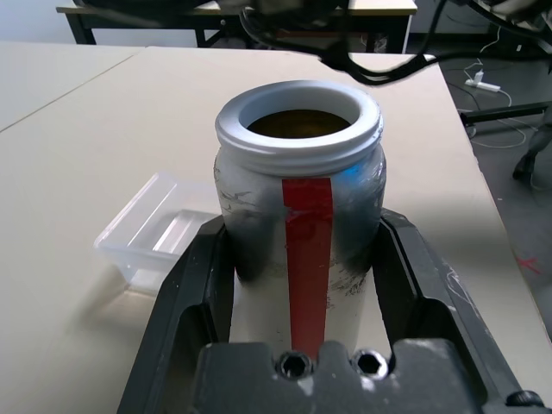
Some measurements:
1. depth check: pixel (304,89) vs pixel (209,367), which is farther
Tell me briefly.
I think pixel (304,89).
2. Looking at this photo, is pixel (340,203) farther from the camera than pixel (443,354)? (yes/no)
Yes.
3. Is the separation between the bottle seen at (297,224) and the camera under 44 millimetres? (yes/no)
No.
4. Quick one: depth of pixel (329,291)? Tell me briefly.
That's 103 millimetres.
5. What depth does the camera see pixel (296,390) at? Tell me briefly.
57 millimetres or so.
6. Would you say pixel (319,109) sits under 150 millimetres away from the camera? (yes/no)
Yes.
